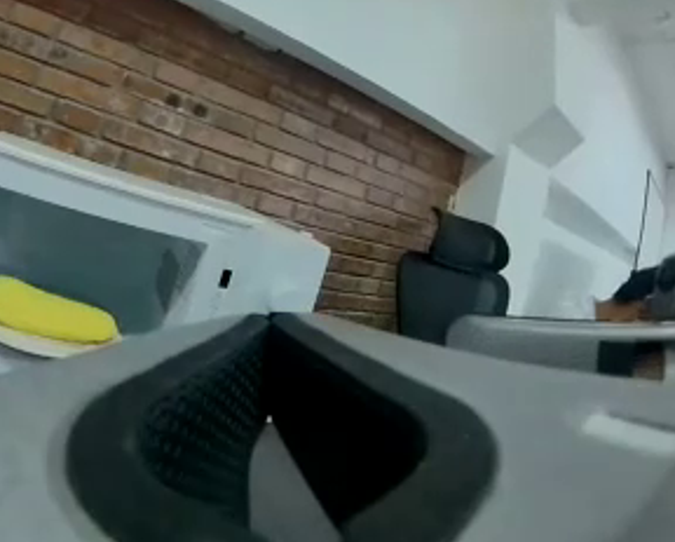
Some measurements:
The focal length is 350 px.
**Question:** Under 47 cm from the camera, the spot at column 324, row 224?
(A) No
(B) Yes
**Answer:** A

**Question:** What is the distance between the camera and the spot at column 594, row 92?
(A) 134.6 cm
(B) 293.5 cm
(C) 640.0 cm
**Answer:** A

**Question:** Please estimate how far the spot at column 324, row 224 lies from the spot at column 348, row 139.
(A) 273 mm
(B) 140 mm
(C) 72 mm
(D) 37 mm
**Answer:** A

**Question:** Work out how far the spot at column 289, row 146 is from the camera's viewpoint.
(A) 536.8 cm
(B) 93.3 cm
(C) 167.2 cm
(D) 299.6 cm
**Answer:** B

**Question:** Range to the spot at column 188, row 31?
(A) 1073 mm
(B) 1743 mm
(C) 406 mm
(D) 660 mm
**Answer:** D

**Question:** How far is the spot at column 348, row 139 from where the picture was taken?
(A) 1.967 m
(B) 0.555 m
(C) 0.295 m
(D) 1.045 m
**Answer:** D

